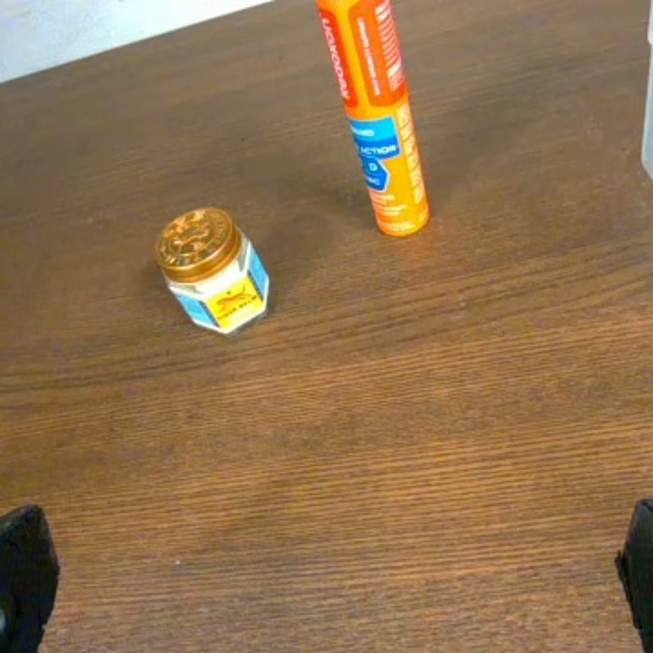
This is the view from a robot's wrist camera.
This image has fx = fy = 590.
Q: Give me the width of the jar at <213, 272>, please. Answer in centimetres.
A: About 4.2 cm
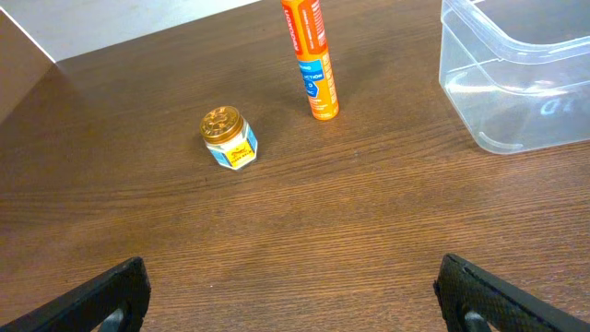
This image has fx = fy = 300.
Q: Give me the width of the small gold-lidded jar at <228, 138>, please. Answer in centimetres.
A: About 4.3 cm
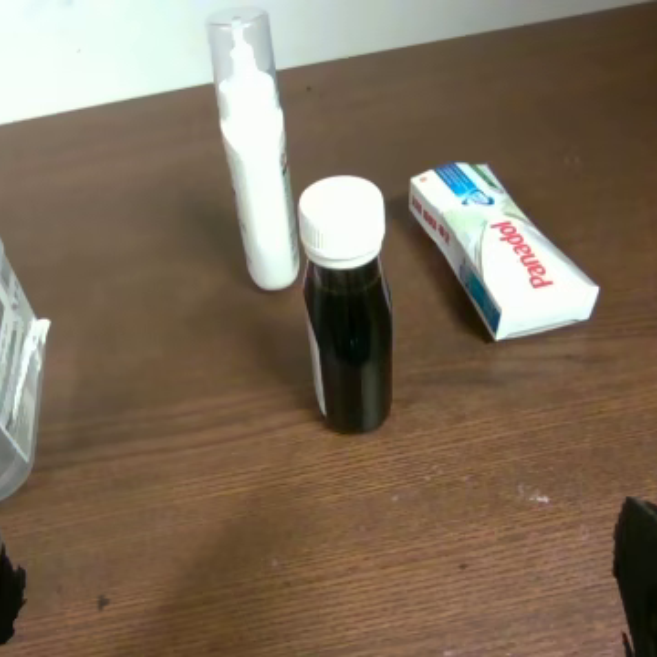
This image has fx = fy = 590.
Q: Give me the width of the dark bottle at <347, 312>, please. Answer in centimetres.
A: About 3.2 cm
